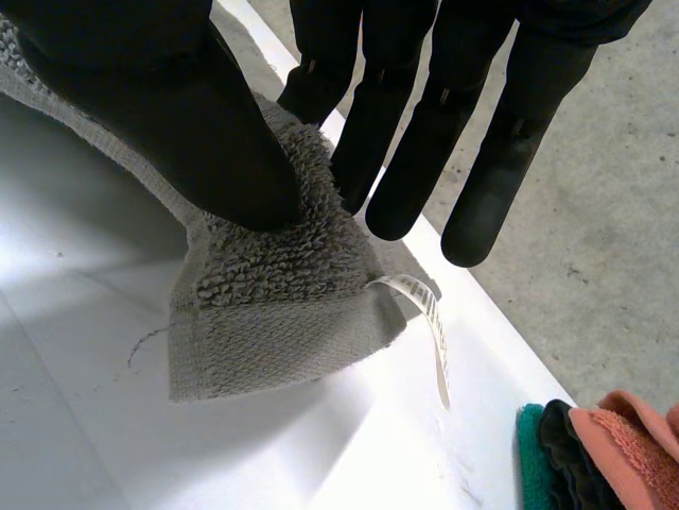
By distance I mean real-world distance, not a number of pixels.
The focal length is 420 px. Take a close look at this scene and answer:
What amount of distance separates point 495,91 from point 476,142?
0.07m

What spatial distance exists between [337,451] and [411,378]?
3.89 inches

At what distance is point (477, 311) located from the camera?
489mm

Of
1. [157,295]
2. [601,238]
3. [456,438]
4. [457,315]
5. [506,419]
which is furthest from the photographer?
[601,238]

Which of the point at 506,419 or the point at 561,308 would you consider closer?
the point at 506,419

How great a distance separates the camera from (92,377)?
5.31 inches

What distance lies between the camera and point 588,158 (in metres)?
0.52

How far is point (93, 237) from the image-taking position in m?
0.17

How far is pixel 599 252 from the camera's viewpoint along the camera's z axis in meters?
0.53

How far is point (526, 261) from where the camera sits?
0.57 metres

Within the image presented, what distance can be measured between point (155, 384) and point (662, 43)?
0.62 meters

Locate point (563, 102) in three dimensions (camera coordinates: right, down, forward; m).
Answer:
(0.288, -0.188, 0.523)

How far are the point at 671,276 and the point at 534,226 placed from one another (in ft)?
0.54

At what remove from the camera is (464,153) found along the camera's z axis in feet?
1.92

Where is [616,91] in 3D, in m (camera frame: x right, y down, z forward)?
(0.339, -0.192, 0.498)

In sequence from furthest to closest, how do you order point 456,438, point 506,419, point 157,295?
point 506,419
point 456,438
point 157,295

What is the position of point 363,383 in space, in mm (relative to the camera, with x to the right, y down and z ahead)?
(16, 75, 238)

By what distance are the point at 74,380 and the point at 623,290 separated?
59.8 centimetres

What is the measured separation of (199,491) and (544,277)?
21.27 inches

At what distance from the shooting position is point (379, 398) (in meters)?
0.24

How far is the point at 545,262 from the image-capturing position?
56.0 cm

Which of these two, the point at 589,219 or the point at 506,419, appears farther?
the point at 589,219

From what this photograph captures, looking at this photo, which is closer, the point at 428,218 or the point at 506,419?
the point at 506,419
